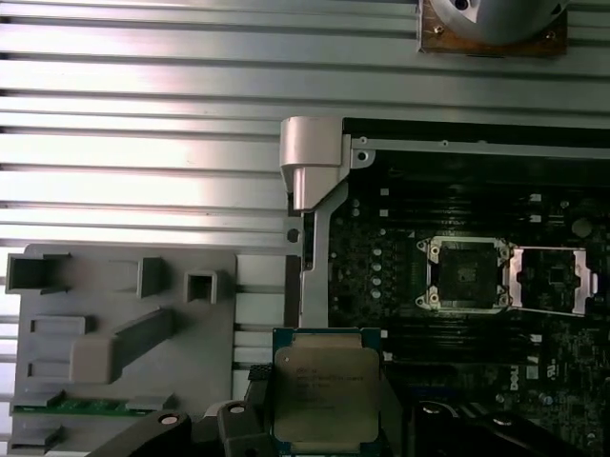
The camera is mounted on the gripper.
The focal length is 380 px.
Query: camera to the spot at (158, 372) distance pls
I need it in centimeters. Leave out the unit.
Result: 38.1
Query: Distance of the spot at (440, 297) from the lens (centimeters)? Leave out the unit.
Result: 37.2
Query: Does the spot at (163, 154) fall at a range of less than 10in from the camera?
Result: no
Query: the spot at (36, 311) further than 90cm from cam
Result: no
